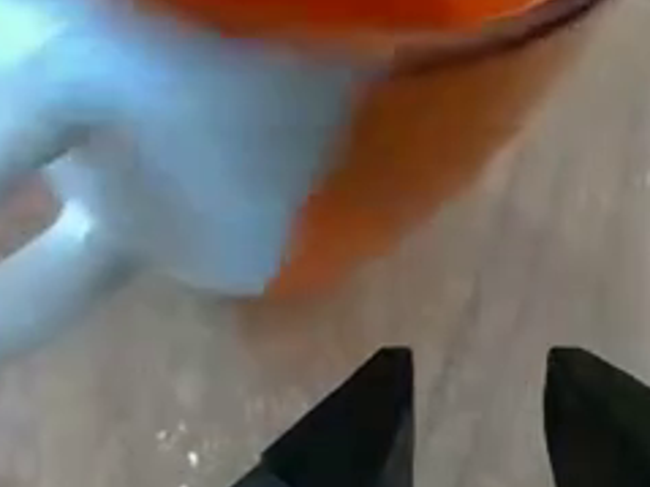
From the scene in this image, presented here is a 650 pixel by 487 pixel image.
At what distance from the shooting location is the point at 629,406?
0.085m

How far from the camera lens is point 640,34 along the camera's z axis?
0.231 m

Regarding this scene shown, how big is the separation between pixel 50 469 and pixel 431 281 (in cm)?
8.3

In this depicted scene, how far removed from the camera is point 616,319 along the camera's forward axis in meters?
0.195

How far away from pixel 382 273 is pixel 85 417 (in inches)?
2.55

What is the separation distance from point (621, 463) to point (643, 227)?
5.52 inches

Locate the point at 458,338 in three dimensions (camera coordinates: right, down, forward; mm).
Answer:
(28, 20, 185)

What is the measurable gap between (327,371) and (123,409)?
0.039 m

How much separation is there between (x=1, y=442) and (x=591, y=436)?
11.1 cm

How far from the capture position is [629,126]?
217 millimetres

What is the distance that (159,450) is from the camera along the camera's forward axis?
6.44 inches

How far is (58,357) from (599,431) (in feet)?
0.367

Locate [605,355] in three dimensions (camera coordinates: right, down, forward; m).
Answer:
(0.062, 0.025, 0.191)

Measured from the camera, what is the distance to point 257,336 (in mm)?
175

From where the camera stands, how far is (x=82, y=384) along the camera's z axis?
0.165 m

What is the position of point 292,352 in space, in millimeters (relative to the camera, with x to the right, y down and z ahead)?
(-6, 21, 176)

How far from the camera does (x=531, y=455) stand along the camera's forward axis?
17.8 centimetres

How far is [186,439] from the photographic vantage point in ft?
0.542
